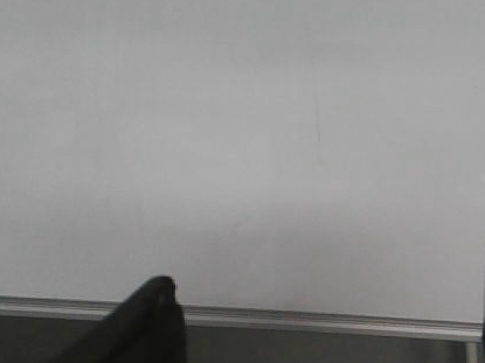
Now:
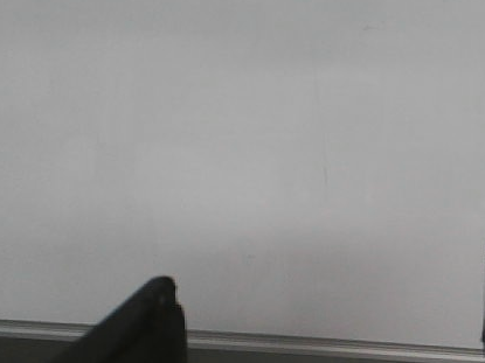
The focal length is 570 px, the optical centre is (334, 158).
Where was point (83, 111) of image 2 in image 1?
[52, 67]
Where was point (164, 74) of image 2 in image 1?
[140, 24]
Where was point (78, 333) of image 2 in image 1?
[58, 309]
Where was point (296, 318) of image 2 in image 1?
[290, 292]
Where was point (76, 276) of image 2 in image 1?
[53, 249]
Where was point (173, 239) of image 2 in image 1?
[157, 209]
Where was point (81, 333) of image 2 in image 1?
[61, 309]
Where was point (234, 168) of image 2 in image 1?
[221, 131]
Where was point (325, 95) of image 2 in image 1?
[320, 48]
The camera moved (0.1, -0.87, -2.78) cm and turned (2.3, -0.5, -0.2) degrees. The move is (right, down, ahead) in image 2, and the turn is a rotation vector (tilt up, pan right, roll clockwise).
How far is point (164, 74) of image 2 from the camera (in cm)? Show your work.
In image 1: (140, 24)
Lens distortion: small
Without the rotation = (140, 24) rotated by (-2.3, 0.5, 0.2) degrees = (148, 48)
Shift in y = 48 - 74 = -26 px
Pixels from centre = 48 - 158 = -110 px
Depth = (focal length * move down - pixels from centre * move ahead) / shift = (570 * (-0.87) - (-110) * (-2.78)) / (-26) = (-495.9 - 305.8) / (-26) = -801.7 / (-26) = 30.8 cm
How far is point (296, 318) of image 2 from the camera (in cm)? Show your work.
In image 1: (290, 292)
Lens distortion: small
Without the rotation = (290, 292) rotated by (-2.3, 0.5, 0.2) degrees = (294, 316)
Shift in x = 294 - 296 = -2 px, too small to triangulate
Depth by eye ~ 41.4 cm
